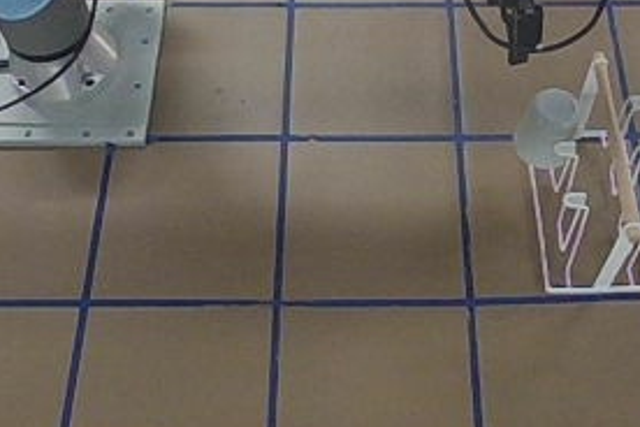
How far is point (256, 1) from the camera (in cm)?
130.2
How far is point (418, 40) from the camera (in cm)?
126.2
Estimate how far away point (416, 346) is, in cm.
103.3
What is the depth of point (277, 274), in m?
1.08
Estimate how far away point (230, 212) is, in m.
1.12
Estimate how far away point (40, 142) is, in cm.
117.7
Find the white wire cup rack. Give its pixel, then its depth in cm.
(594, 216), 111.6 cm
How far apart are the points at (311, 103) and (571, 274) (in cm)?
42.8
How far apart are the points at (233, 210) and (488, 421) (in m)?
0.42
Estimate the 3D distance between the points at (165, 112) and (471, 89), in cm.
43.4
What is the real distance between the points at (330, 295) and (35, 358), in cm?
36.1
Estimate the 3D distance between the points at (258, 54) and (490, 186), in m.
0.39
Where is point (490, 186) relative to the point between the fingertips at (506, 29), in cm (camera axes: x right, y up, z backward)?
0.6, -18.1, -16.8
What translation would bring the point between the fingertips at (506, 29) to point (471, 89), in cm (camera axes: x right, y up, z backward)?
-1.0, -4.3, -24.4
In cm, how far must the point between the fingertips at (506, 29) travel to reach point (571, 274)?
31.9
